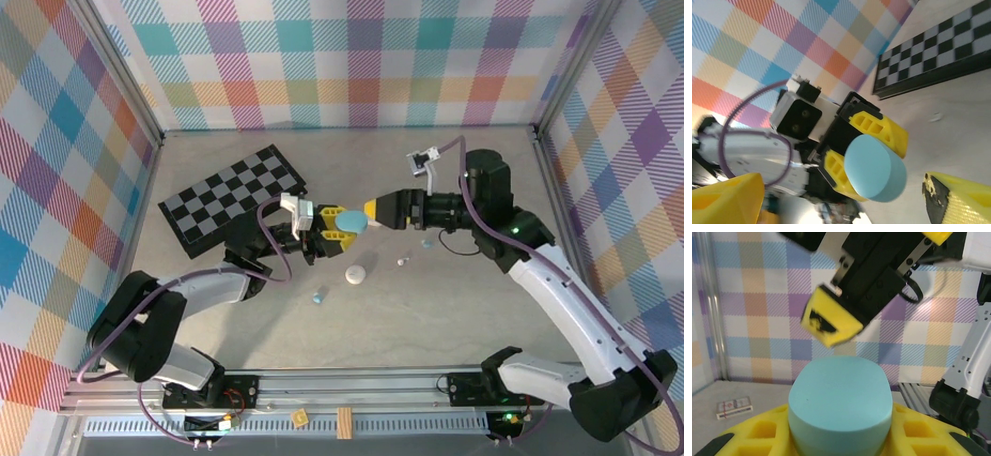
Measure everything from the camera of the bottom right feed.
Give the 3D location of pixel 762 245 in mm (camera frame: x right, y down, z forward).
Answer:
(-273, -356, 653)

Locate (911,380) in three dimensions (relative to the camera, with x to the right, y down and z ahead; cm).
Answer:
(29.1, 14.6, 73.9)

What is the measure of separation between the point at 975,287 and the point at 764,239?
761 mm

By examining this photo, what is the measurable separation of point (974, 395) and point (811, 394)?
0.408m

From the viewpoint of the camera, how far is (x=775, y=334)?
737mm

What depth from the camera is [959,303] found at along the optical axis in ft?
2.134

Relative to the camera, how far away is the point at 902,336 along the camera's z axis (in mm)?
697

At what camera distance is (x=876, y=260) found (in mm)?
165

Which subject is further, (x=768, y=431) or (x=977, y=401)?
(x=977, y=401)

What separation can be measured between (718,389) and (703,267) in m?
0.445

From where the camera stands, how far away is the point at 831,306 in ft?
0.537

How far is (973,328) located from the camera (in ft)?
1.256

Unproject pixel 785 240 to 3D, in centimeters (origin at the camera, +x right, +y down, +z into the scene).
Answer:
(-19.0, -36.9, 64.4)

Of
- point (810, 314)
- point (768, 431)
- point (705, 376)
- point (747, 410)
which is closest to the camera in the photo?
point (768, 431)

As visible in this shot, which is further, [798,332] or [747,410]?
[798,332]

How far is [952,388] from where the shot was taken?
1.257ft

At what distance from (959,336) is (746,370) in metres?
0.867

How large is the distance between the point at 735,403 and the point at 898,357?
582 mm

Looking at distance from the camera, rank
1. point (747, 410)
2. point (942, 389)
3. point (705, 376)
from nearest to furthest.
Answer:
1. point (942, 389)
2. point (747, 410)
3. point (705, 376)

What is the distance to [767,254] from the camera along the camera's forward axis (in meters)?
0.660

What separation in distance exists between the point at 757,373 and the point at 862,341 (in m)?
0.470

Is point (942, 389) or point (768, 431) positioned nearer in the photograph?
point (768, 431)

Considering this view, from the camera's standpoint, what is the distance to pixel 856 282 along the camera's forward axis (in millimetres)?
181
